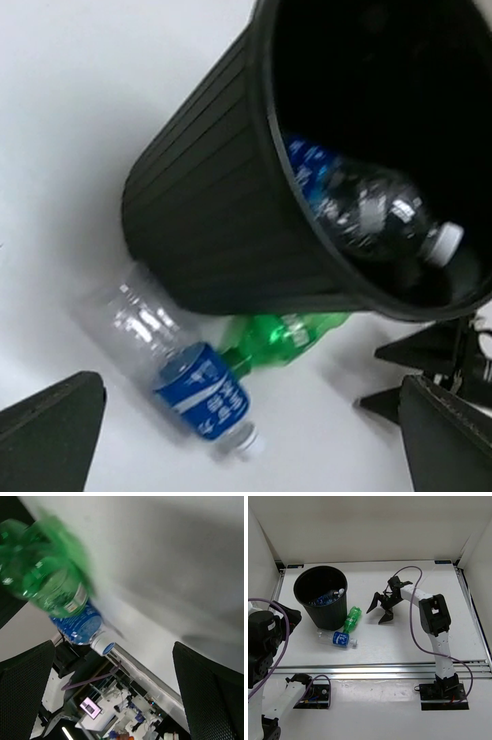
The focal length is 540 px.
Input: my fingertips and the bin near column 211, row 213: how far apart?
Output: Roughly 204 millimeters.
